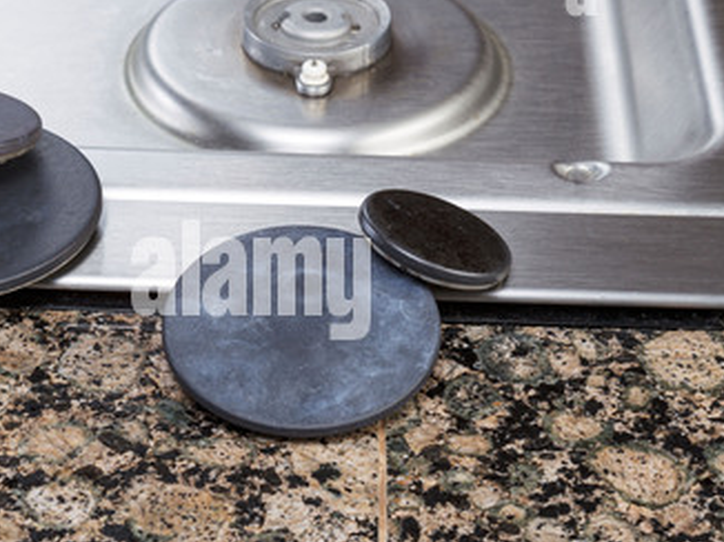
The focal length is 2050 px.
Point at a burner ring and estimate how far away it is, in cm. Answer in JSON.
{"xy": [309, 92], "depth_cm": 86.2}
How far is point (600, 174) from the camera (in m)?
0.76
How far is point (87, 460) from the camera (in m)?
0.64
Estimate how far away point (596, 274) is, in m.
0.71
